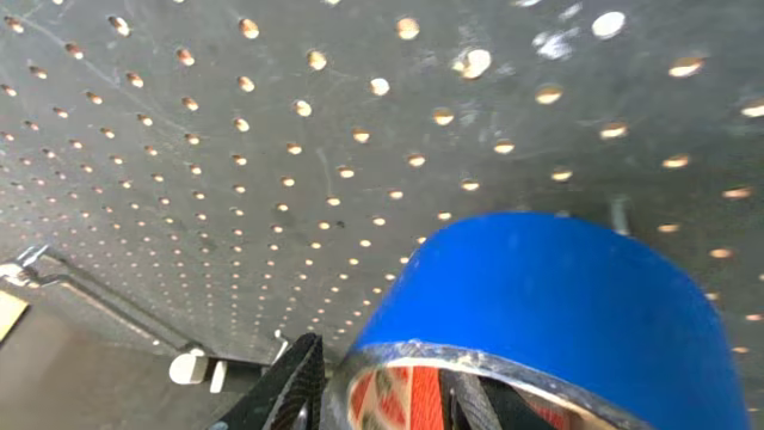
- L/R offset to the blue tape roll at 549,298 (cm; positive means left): -3.3
